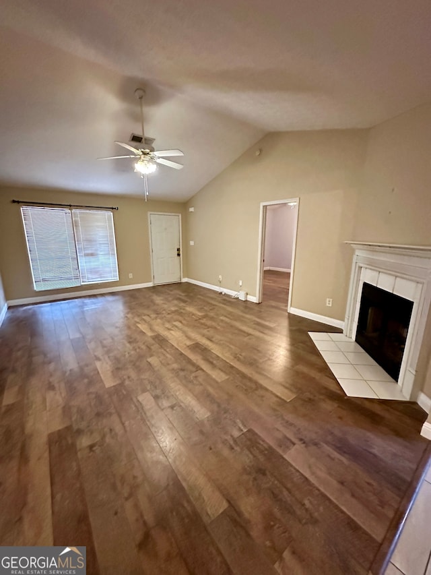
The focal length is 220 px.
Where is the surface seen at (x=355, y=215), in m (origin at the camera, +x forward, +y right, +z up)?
(3.10, 1.95, 1.00)

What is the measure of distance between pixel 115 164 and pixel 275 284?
4751mm

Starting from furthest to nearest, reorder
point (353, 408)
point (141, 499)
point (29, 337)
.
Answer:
point (29, 337) → point (353, 408) → point (141, 499)

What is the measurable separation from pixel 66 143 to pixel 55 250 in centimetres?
236

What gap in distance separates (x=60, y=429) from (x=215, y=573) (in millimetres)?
1394

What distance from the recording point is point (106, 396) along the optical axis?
202 centimetres

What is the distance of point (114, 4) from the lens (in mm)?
1433

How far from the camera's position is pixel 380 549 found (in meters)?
1.03

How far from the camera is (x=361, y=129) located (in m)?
2.88

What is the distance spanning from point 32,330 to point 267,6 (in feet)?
14.3

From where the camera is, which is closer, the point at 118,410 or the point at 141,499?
the point at 141,499

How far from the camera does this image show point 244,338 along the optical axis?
10.2ft

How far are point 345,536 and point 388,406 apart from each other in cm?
122

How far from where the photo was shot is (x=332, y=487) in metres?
1.29

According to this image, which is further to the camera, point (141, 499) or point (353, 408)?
point (353, 408)

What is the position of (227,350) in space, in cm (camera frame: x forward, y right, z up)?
(281, 16, -79)

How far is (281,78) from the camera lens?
1.99 metres

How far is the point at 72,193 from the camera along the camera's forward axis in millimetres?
4809

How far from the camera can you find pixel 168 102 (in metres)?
2.82

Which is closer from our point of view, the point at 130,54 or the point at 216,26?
the point at 216,26

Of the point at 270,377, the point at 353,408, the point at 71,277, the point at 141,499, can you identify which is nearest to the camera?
the point at 141,499

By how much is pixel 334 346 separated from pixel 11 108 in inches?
186

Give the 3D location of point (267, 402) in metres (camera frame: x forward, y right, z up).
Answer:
(1.95, 0.46, -1.00)
